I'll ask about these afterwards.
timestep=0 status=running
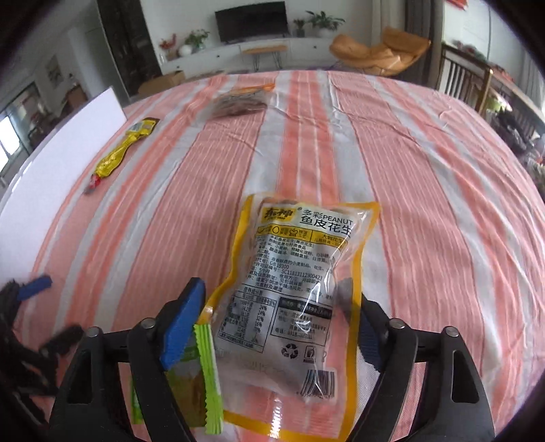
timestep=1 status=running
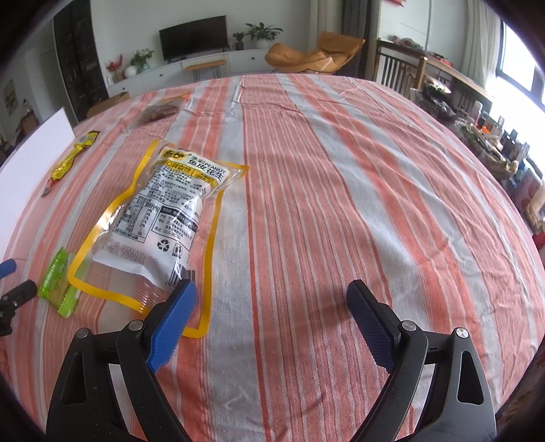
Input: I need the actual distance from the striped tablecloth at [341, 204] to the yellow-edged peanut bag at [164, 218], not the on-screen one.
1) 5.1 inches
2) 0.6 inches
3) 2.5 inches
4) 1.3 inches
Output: 1) 5.1 inches
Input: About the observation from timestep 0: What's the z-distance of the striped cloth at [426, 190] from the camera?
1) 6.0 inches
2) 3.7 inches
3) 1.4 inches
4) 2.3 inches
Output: 1) 6.0 inches
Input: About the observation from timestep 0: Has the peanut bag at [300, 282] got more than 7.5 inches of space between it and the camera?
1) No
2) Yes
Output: 1) No
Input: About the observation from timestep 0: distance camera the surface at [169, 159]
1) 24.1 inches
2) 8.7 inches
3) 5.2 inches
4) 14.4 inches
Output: 2) 8.7 inches
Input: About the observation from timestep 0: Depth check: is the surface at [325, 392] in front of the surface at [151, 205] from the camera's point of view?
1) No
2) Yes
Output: 2) Yes
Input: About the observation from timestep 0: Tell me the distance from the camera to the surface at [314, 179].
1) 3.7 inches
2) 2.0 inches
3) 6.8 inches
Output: 3) 6.8 inches
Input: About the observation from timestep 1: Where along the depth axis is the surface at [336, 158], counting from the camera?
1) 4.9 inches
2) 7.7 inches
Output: 2) 7.7 inches
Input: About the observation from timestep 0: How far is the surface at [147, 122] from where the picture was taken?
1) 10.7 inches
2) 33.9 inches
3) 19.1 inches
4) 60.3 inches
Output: 1) 10.7 inches
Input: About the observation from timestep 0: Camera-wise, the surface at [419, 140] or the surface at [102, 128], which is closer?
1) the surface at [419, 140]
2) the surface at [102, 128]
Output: 1) the surface at [419, 140]
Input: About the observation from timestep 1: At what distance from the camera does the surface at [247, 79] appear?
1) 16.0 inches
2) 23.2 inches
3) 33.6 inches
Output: 1) 16.0 inches
